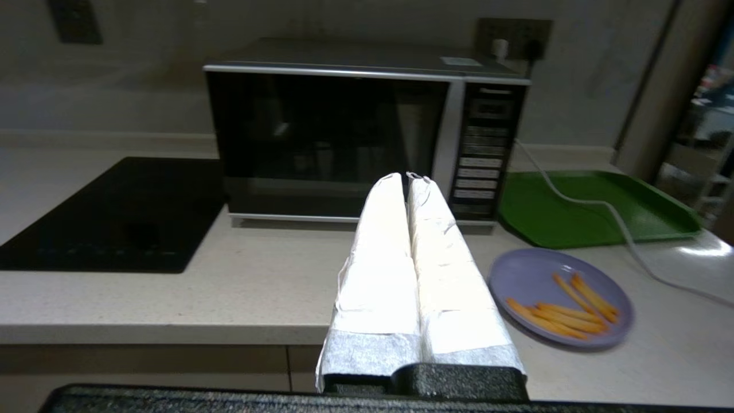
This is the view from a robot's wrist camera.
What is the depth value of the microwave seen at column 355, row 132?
58 cm
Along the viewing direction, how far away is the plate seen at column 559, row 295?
55 cm
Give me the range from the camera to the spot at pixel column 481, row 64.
61 cm
